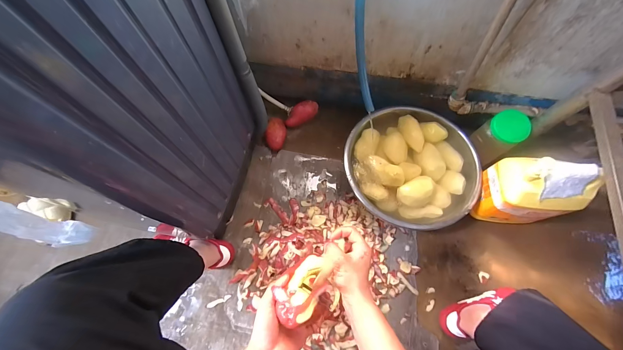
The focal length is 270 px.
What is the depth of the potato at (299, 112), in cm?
92.5
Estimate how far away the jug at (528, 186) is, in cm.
68.5
